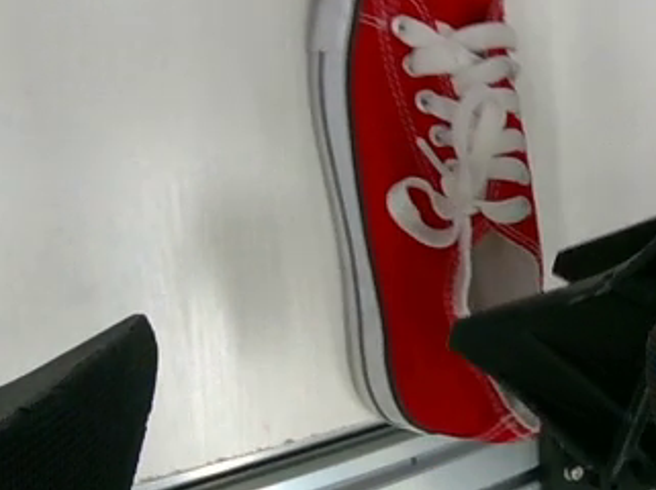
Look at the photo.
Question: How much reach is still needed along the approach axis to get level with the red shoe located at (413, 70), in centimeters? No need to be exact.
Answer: 19cm along the approach axis.

